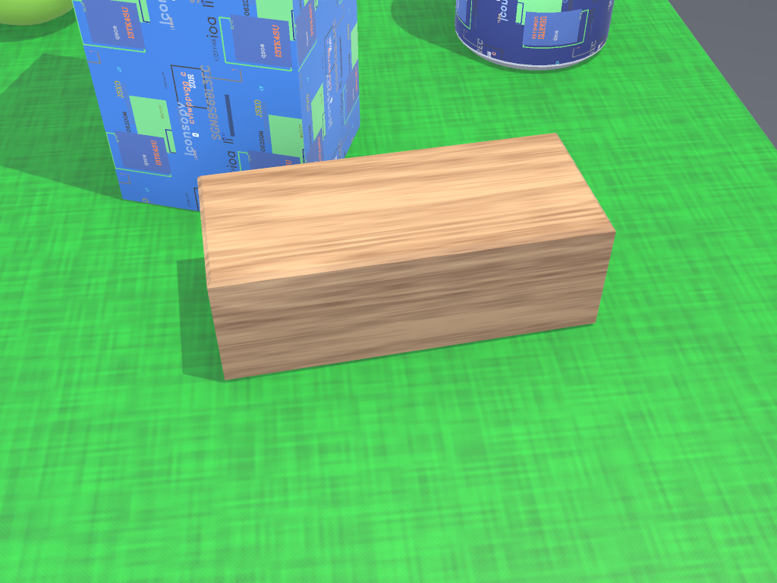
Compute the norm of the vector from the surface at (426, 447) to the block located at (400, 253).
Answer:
5.8 cm
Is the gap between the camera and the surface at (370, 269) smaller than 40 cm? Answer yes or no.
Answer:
Yes
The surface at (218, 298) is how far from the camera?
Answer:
25.8 cm
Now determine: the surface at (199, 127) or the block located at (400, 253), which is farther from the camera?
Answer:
The surface at (199, 127)
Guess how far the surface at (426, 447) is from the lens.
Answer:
26.5 cm
